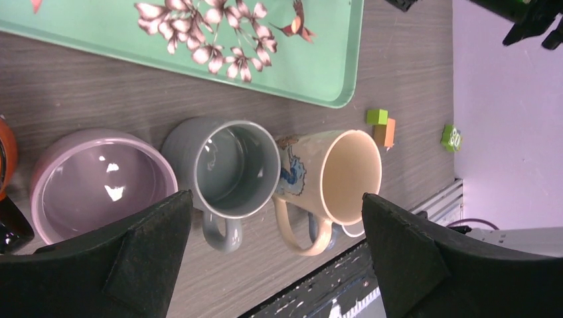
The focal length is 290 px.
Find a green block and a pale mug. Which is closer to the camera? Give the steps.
Green block: at (376, 118), depth ≈ 48.8 cm
Pale mug: at (348, 175), depth ≈ 32.3 cm
Compare the depths: 32.3 < 48.8
Closer: pale mug
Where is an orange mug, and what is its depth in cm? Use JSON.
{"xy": [16, 231], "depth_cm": 18.6}
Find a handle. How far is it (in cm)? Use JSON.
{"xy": [226, 243], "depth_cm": 27.5}
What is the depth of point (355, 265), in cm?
51.6
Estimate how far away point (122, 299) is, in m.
0.083
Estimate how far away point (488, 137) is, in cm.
68.5
